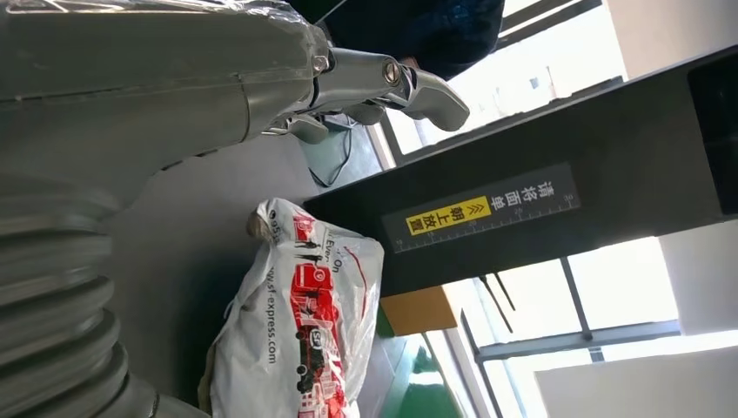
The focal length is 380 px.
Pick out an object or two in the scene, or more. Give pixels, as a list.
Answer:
- package [297, 340]

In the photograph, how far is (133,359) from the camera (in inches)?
9.48

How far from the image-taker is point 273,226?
0.29m
